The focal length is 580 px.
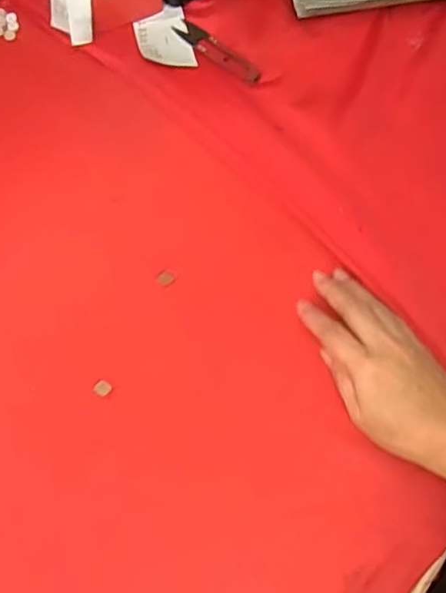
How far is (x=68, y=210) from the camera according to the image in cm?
51.1

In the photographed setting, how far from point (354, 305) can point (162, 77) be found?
0.284 meters

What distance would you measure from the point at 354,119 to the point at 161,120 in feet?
0.578

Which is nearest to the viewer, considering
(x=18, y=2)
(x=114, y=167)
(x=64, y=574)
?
(x=64, y=574)

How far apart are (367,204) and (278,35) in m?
0.203

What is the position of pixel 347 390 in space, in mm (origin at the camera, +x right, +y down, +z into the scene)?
(88, 67, 413)

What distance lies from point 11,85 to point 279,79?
252mm

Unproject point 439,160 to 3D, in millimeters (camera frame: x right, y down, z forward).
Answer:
(193, -121, 522)

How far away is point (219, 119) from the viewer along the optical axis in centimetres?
52.4

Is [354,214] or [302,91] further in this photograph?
[302,91]

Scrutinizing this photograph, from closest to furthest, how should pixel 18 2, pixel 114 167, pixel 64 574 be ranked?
pixel 64 574, pixel 114 167, pixel 18 2

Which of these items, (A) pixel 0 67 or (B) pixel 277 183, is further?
(A) pixel 0 67

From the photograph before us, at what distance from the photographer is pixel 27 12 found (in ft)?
1.880

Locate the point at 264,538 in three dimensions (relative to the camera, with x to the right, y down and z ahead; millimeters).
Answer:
(37, 215, 511)

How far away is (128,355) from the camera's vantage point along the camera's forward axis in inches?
20.10

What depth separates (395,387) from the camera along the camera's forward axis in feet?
1.271

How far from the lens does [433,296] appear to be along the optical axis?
1.524 feet

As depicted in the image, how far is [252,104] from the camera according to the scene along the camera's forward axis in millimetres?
535

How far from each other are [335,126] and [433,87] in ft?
0.360

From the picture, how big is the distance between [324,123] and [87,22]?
23.7 centimetres

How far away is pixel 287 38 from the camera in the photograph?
22.39 inches

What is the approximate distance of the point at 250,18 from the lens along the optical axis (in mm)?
577

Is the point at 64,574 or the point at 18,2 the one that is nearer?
the point at 64,574
